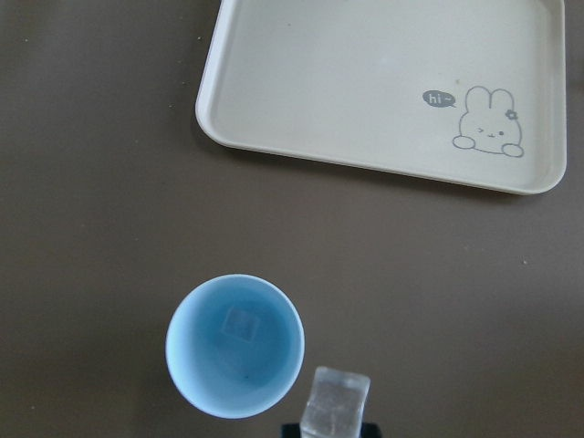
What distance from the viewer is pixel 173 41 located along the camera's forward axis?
378 millimetres

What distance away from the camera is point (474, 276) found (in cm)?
32.8

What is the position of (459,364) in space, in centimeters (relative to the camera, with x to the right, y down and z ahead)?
(12.3, 10.8, 31.1)

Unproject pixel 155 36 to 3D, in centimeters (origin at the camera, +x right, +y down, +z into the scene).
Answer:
(-12.4, -16.4, 37.9)

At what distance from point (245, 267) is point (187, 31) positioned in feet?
0.728

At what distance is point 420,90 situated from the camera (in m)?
0.368

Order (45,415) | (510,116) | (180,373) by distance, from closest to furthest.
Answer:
(180,373), (45,415), (510,116)

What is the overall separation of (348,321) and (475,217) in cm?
13.4

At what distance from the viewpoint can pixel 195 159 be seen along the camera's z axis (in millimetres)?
349

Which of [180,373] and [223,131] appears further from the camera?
[223,131]

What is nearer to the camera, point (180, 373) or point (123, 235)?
point (180, 373)

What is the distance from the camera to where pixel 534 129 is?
36.0 centimetres

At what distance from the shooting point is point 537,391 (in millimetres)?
307

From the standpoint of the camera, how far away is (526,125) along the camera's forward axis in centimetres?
36.1

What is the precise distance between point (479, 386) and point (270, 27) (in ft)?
1.125

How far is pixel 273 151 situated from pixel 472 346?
0.704 ft

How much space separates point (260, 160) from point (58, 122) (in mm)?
174

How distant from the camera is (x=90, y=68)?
1.213 ft

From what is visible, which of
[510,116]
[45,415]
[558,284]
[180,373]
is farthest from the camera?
[510,116]

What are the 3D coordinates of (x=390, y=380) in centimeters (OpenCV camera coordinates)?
(7.1, 11.9, 30.8)

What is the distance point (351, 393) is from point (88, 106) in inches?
12.66

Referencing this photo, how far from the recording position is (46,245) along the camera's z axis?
1.079 feet
